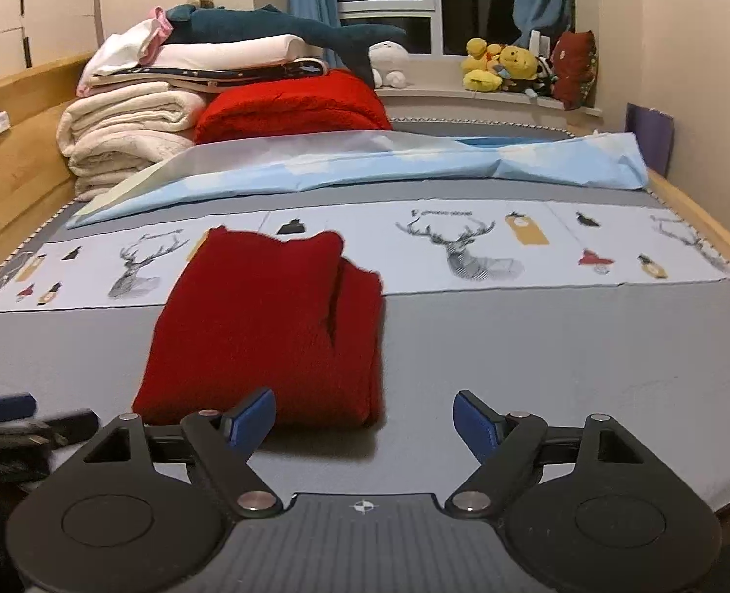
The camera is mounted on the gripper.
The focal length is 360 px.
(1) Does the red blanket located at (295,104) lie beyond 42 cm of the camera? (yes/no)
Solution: yes
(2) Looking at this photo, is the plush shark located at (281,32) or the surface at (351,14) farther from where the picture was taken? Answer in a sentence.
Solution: As for the plush shark located at (281,32) and the surface at (351,14), the farther away is the surface at (351,14).
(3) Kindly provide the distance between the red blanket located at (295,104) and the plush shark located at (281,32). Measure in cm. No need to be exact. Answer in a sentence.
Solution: The direct distance between the red blanket located at (295,104) and the plush shark located at (281,32) works out to 34 cm.
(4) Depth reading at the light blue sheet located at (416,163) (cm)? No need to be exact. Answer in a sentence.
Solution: The camera sees the light blue sheet located at (416,163) at a depth of 87 cm.
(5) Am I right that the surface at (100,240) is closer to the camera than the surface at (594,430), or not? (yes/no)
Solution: no
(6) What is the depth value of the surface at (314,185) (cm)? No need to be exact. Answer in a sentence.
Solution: The surface at (314,185) is at a depth of 84 cm.
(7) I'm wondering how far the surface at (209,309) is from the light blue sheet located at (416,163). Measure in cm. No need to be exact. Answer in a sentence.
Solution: Going straight from the light blue sheet located at (416,163) to the surface at (209,309) covers 68 cm.
